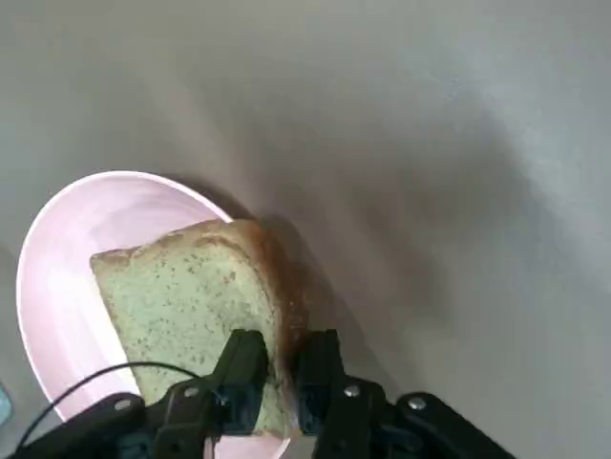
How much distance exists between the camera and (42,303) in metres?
0.24

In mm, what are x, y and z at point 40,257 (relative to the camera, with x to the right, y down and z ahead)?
(-167, 15, 229)

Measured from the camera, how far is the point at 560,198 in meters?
0.16

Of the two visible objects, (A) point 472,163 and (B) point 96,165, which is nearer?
(A) point 472,163

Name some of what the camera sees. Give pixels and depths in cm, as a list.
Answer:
- toast slice (195, 305): 17.0 cm
- pink plate (57, 287): 23.8 cm

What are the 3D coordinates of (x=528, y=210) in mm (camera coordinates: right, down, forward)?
(97, -10, 162)

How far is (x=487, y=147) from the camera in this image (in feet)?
0.53

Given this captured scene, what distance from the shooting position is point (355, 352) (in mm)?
201

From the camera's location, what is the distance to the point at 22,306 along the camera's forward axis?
23.7cm

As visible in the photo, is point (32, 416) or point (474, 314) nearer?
point (474, 314)

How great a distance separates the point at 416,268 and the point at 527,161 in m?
0.07

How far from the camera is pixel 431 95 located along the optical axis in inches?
6.51

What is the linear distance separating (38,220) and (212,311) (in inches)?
5.32

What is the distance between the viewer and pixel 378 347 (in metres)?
0.20

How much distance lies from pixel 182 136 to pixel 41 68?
11.1 centimetres

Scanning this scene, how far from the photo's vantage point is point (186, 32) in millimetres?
196

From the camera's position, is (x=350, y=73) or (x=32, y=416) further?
(x=32, y=416)

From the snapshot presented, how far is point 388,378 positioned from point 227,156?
0.15 m
